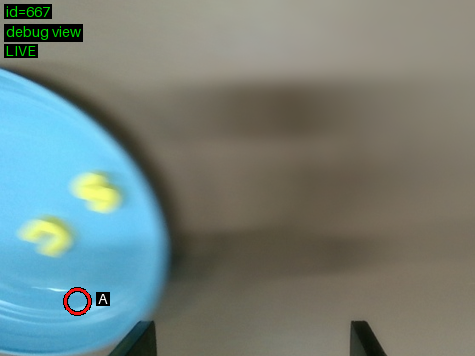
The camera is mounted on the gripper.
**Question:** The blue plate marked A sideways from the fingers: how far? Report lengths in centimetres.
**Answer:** left by 13.2

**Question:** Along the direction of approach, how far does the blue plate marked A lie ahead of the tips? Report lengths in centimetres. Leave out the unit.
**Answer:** 7.0

